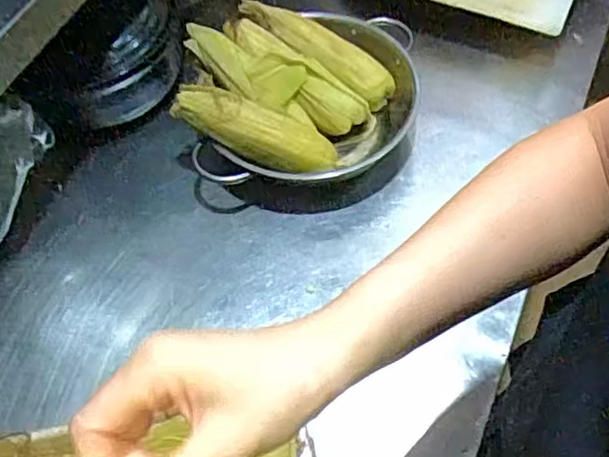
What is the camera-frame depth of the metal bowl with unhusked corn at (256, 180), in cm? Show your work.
Edges: (196, 135), (415, 135)
True span parallel to the image plane ≈ 27.2 cm
Span in pixels = 415 - 196 = 219 px
Focal length ≈ 630 px
Distance = focal length × true span / span in pixels = 630 × 27.2 / 219 = 78.2 cm
